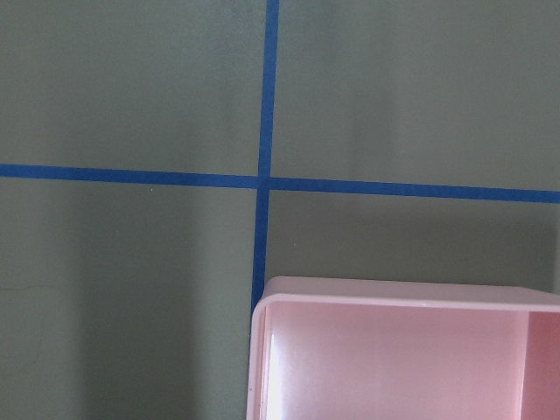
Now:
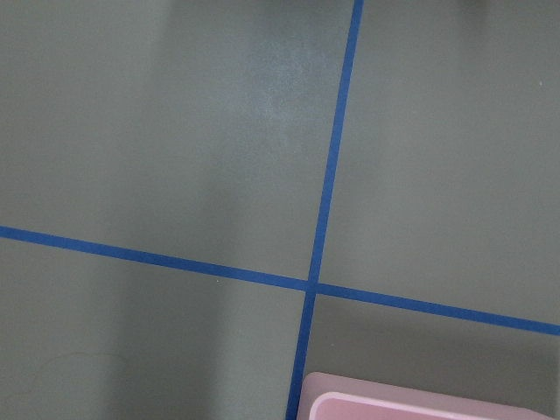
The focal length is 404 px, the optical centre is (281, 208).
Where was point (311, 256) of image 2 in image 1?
[259, 147]
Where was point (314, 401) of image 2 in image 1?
[256, 305]
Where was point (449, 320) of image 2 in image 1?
[427, 201]
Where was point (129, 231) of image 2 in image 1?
[39, 144]
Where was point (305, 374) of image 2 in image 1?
[267, 279]
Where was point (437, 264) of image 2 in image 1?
[410, 138]
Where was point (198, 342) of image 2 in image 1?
[141, 259]
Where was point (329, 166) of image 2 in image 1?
[268, 33]
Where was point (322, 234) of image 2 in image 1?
[269, 118]
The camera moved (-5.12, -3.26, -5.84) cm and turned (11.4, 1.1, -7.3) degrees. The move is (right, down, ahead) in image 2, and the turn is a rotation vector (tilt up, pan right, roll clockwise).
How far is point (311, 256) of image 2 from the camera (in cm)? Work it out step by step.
In image 1: (259, 147)
Lens distortion: small
With the camera's turn undone = (259, 147) rotated by (-11.4, -1.1, 7.3) degrees = (254, 225)
Disparity in x = 254 - 311 = -57 px
Pixels from centre = 254 - 281 = -27 px
Depth = (focal length × move right - pixels from centre × move ahead) / disparity = (404 × (-5.12) - (-27) × (-5.84)) / (-57) = (-2068.48 - 157.68) / (-57) = -2226.16 / (-57) = 39.1 cm
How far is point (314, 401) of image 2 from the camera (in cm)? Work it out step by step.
In image 1: (256, 305)
Lens distortion: small
With the camera's turn undone = (256, 305) rotated by (-11.4, -1.1, 7.3) degrees = (228, 391)
Disparity in x = 228 - 314 = -86 px
Pixels from centre = 228 - 281 = -53 px
Depth = (focal length × move right - pixels from centre × move ahead) / disparity = (404 × (-5.12) - (-53) × (-5.84)) / (-86) = (-2068.48 - 309.52) / (-86) = -2378 / (-86) = 27.7 cm
